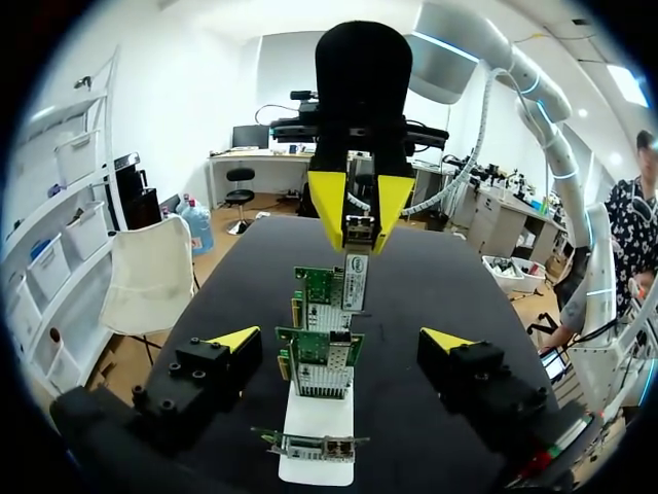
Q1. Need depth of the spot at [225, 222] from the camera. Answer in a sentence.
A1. It's roughly 7.4 ft from the lens.

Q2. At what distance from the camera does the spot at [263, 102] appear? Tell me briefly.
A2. Approximately 7.7 ft.

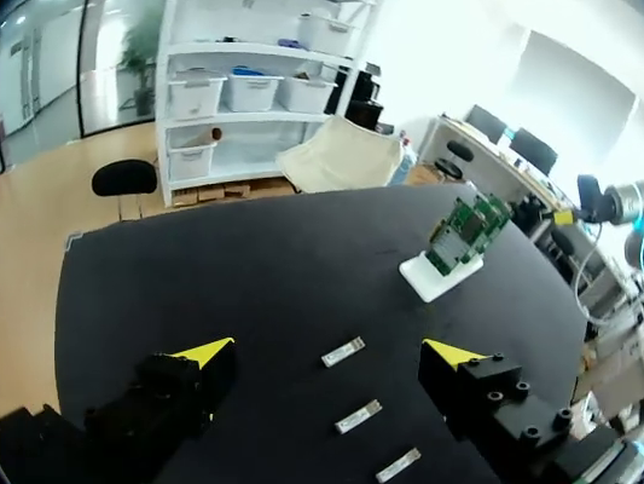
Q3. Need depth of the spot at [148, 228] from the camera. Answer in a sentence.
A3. It's roughly 1.1 ft from the lens.

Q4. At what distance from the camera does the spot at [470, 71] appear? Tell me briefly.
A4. Approximately 7.2 ft.

